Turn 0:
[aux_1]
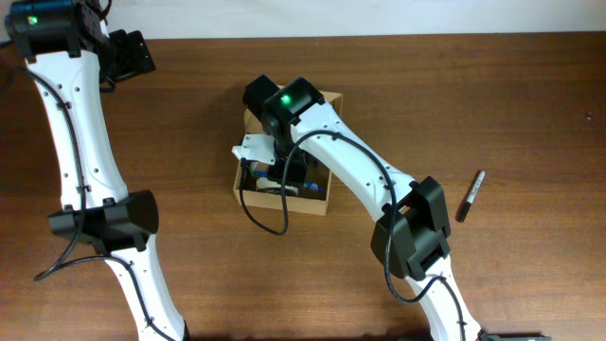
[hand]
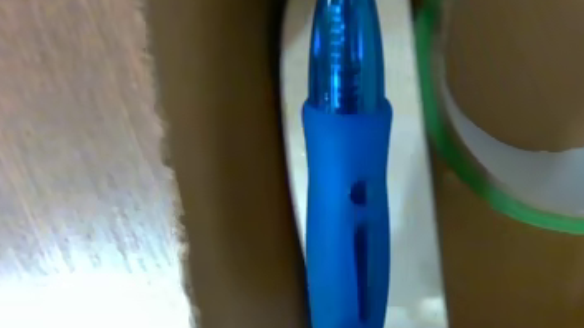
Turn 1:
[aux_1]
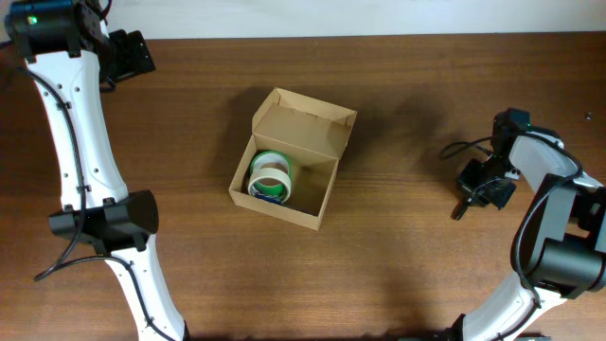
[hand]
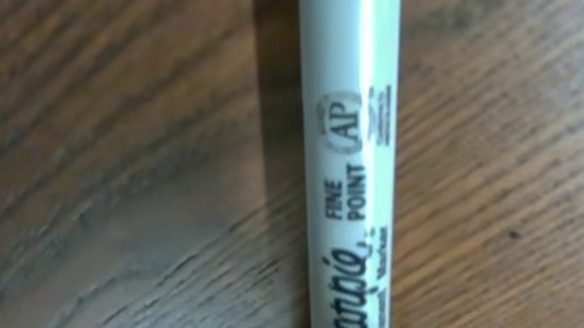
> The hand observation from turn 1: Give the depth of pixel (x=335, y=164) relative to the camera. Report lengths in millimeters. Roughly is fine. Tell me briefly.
Depth: 66 mm.
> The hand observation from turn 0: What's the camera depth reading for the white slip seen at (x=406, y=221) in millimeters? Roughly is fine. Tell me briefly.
The white slip seen at (x=406, y=221) sits about 122 mm away.
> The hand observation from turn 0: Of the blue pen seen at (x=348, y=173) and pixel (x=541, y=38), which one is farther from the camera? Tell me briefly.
I'd go with pixel (x=541, y=38).
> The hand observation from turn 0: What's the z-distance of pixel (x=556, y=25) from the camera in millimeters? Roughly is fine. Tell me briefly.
160 mm from the camera.
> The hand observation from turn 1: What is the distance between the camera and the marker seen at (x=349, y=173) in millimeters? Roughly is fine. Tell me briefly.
Depth: 65 mm.
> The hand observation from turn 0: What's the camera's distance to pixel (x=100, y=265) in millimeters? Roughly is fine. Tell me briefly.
Somewhere near 227 mm.
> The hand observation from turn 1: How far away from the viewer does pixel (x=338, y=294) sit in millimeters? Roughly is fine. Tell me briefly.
73 mm.
